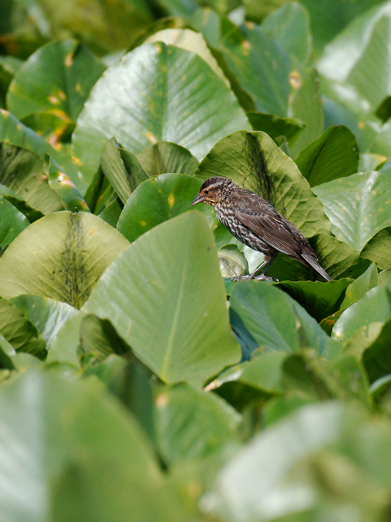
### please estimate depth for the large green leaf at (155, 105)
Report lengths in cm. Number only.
93.1

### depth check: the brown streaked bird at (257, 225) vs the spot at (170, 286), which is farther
brown streaked bird at (257, 225)

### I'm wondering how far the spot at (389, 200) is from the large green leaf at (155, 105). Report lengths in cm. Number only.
27.3

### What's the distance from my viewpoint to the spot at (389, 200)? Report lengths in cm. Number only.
81.3

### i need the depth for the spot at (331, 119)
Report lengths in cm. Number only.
99.6

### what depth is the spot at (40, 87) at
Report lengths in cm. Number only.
102.6

